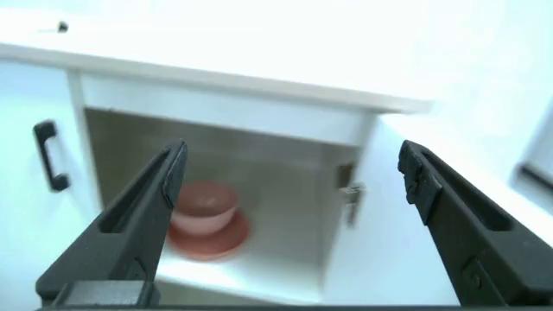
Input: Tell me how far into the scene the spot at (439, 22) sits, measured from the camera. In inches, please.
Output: That's 30.4 in.
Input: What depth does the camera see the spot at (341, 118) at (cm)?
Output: I'd estimate 31.7 cm.
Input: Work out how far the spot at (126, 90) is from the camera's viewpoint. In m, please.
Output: Depth: 0.328 m.
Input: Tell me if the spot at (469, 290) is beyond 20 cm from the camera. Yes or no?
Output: No.
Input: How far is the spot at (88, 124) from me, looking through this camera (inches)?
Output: Somewhere near 15.2 in.
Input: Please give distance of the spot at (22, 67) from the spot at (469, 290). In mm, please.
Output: About 449 mm.
